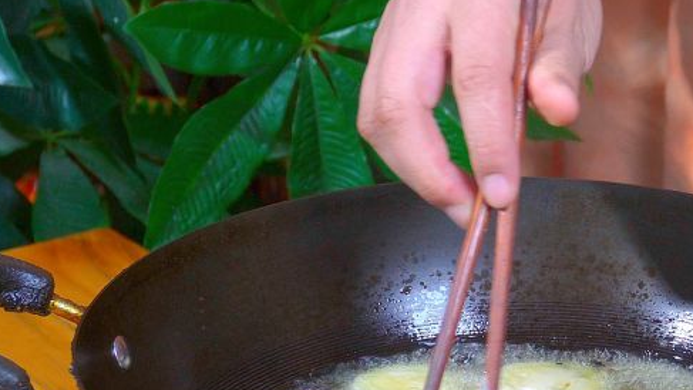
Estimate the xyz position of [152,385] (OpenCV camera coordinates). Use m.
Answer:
(-0.13, 0.12, 0.93)

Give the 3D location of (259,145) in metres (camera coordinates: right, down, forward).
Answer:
(-0.09, -0.05, 1.58)

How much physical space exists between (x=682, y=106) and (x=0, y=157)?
966mm

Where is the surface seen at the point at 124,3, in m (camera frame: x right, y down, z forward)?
(-0.26, -0.22, 1.69)

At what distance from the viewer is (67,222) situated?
1845mm

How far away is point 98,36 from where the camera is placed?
1.93m

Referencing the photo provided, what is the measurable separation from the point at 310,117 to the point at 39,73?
17.8 inches

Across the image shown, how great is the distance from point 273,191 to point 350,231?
140 centimetres

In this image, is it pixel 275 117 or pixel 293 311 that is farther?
pixel 275 117

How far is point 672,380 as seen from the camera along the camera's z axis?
0.97 meters

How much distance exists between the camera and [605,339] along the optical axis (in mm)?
1039

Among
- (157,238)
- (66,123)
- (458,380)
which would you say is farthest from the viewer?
(66,123)

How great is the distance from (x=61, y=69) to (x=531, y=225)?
0.96 metres

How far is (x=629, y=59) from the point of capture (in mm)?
1761

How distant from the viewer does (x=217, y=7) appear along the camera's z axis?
4.97 feet

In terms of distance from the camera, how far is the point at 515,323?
106cm

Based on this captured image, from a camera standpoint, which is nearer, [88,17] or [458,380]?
[458,380]

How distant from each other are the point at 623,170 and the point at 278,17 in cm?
49

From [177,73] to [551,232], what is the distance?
1558 mm

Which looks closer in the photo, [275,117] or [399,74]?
[399,74]

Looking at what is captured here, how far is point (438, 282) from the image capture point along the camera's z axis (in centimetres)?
109

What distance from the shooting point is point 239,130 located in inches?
62.1

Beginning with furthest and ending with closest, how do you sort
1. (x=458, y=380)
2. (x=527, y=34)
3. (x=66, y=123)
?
(x=66, y=123)
(x=458, y=380)
(x=527, y=34)
